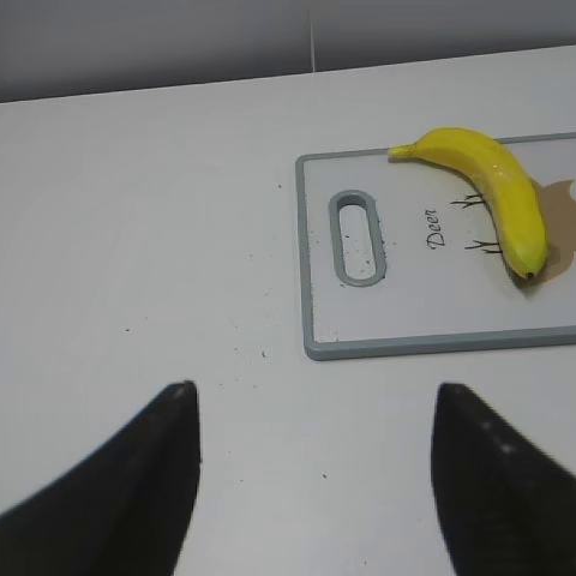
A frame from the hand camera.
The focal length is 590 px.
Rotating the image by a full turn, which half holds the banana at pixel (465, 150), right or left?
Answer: right
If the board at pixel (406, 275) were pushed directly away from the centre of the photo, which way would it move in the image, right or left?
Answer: right
